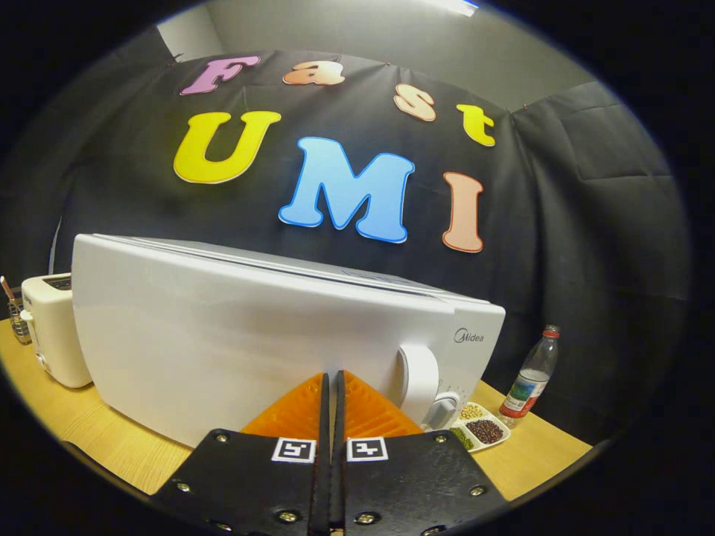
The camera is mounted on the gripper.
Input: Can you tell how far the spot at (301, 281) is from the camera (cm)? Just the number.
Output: 13.0
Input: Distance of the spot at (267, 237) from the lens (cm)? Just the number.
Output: 56.4
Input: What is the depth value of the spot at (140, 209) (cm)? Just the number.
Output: 46.4
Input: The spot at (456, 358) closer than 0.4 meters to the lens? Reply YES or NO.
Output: YES
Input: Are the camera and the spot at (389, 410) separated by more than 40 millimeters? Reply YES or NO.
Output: YES
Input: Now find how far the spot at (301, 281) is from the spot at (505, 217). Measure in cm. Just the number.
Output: 85.5
